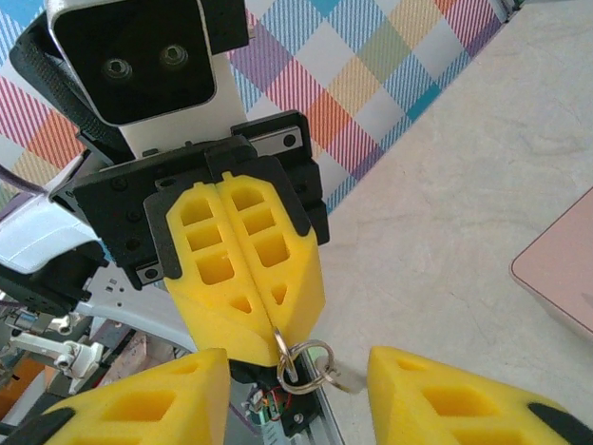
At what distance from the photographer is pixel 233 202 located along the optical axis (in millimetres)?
133

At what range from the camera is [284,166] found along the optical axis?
7.02 inches

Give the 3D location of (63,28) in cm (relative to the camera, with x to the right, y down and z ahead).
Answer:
(-6.7, -5.6, 10.6)

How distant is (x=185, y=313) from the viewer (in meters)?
0.12

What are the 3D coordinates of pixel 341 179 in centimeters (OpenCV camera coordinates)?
(10.1, -9.6, 83.8)

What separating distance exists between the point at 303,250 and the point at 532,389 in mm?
363

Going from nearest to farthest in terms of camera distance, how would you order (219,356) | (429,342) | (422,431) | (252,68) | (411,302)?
(422,431) → (219,356) → (429,342) → (411,302) → (252,68)

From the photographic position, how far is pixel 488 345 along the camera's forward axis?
410 millimetres

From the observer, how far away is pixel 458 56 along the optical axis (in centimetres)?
78.8

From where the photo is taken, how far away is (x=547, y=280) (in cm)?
31.9

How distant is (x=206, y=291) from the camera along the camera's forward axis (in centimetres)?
11.1

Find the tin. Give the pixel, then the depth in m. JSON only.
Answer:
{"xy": [566, 272], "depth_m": 0.313}

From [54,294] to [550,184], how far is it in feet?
1.99

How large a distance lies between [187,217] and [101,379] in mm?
1420

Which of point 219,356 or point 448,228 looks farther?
point 448,228

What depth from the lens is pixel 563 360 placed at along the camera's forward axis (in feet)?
1.16

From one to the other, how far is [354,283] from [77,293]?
39.9cm

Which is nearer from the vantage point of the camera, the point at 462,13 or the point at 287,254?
the point at 287,254
